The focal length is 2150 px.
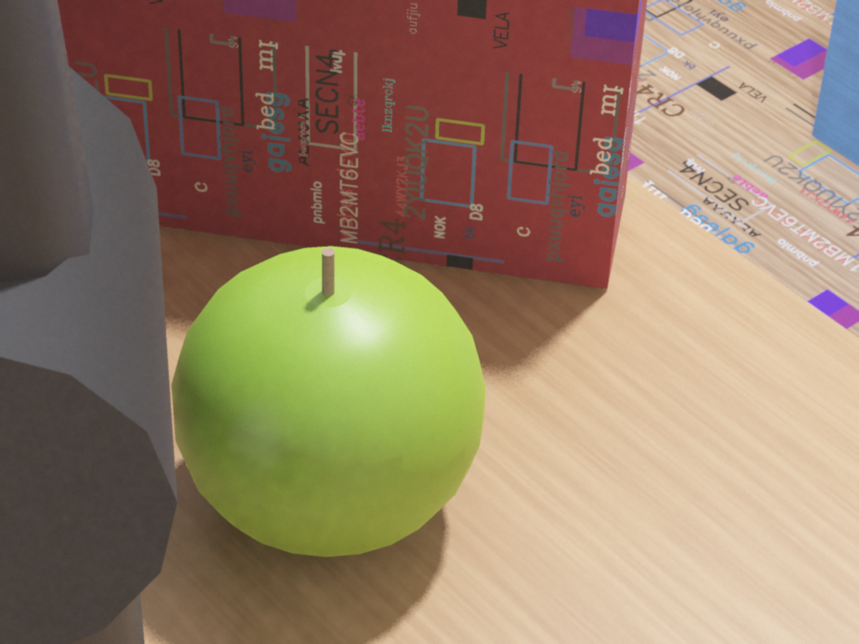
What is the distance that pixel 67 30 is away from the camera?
0.487 meters

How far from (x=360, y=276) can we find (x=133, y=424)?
17.7 centimetres

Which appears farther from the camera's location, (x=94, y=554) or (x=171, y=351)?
(x=171, y=351)

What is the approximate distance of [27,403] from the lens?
243 mm

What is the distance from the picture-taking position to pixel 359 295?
0.417 meters

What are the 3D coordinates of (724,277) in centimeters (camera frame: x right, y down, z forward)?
(7.0, -1.1, 51.4)

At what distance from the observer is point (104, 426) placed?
24.7cm

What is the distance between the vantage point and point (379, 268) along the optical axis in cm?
42.6

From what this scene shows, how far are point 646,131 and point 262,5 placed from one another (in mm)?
1649

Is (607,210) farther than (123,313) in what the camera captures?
Yes

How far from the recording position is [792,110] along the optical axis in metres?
2.132

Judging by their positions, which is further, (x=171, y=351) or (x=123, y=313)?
(x=171, y=351)

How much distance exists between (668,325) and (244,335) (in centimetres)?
12.6

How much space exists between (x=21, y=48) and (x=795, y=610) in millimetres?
251

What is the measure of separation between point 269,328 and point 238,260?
104 mm

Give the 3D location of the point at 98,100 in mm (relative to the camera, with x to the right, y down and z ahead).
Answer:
(-44, -30, 288)

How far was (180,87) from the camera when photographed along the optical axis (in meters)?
0.492

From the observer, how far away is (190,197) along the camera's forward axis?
513mm

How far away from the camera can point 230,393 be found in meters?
0.410

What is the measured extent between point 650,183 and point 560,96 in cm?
157.6

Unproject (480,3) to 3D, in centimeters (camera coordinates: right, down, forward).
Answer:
(1.1, -6.8, 46.2)
